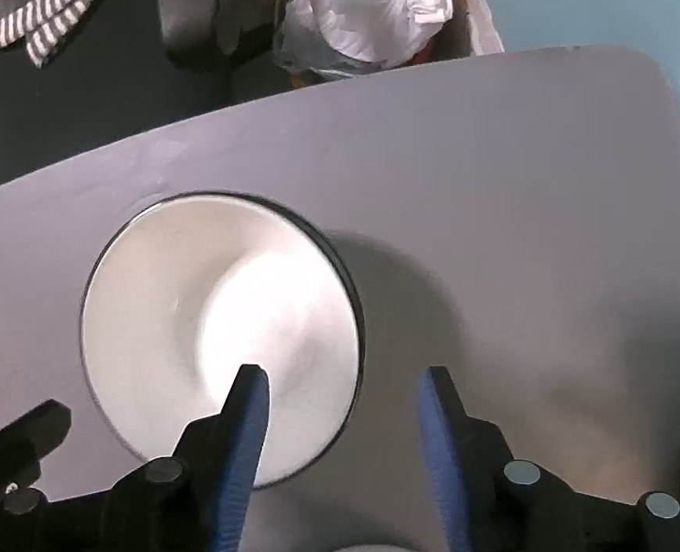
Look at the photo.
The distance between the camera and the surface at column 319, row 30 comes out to 612 mm.
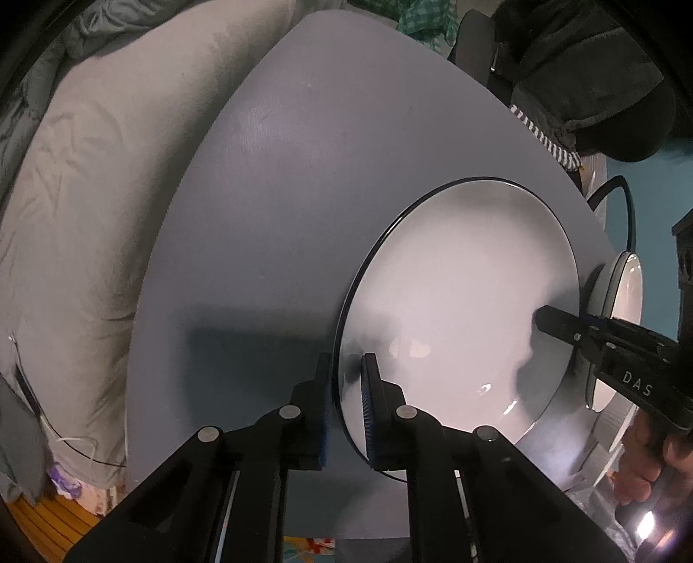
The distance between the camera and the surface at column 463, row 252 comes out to 127 mm.
